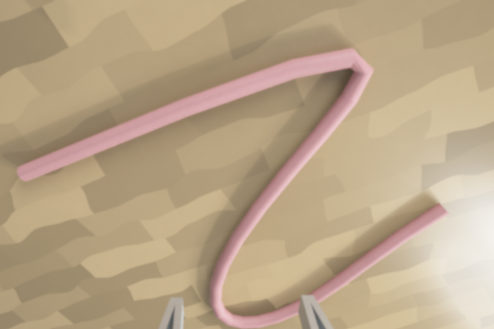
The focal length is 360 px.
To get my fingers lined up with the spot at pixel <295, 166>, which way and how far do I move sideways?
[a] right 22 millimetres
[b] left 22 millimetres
[a] right 22 millimetres
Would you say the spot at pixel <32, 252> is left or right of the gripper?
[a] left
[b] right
[a] left
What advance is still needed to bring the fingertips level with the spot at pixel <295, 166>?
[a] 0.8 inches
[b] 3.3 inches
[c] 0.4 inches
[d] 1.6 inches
[d] 1.6 inches
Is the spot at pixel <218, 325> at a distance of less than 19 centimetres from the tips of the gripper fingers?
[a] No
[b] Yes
[b] Yes
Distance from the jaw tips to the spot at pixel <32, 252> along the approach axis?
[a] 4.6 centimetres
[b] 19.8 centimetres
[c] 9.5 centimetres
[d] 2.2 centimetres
[a] 4.6 centimetres
